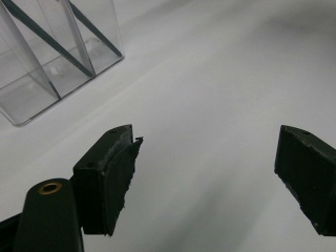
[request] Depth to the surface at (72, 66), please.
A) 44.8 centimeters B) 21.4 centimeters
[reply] B
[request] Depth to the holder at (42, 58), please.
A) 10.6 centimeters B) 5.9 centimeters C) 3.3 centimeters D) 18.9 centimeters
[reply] D
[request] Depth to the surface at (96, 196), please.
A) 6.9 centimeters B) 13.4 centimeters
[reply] A
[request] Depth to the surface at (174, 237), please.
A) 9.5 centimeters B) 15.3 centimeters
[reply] B
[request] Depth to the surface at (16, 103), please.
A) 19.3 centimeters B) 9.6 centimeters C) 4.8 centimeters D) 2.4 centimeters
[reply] A
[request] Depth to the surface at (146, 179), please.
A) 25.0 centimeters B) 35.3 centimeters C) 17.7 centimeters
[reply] C
